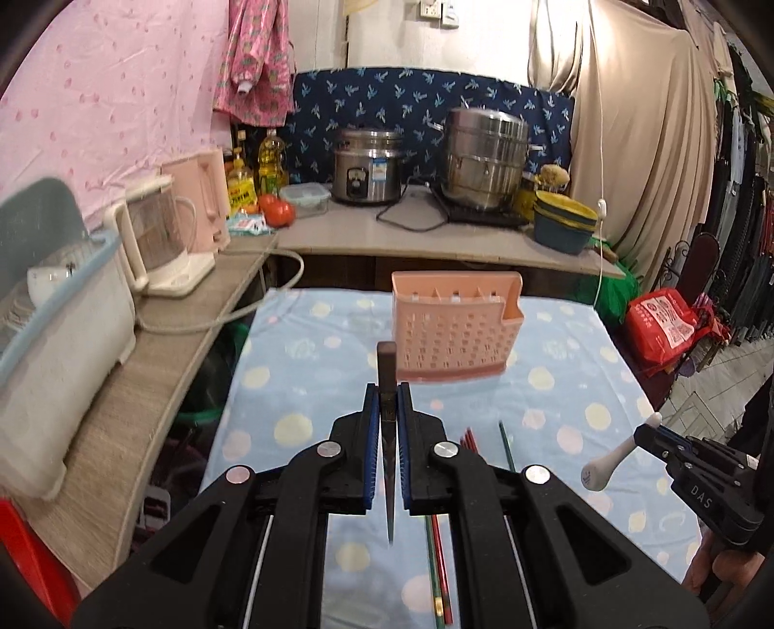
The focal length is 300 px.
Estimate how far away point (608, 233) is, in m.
1.050
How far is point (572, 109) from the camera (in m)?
0.872
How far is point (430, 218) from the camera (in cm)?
91.0
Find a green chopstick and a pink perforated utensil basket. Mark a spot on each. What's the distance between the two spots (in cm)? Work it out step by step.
Green chopstick: pixel (506, 444), depth ≈ 34.2 cm
Pink perforated utensil basket: pixel (455, 324), depth ≈ 37.3 cm
Difference across the image ≈ 17.3 cm
Depth difference = 37.3 - 34.2 = 3.1 cm
Total distance = sqrt(difference across the image^2 + depth difference^2) = sqrt(17.3^2 + 3.1^2) = 17.6 cm
